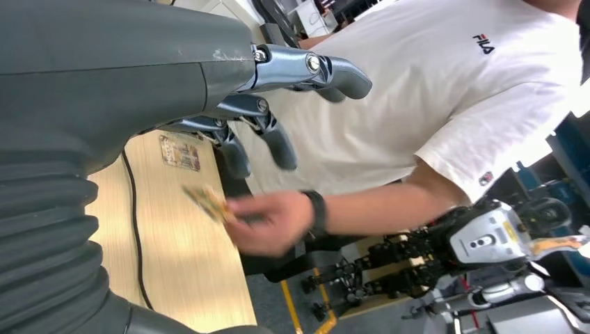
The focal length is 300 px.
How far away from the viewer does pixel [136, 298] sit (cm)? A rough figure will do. about 37 centimetres
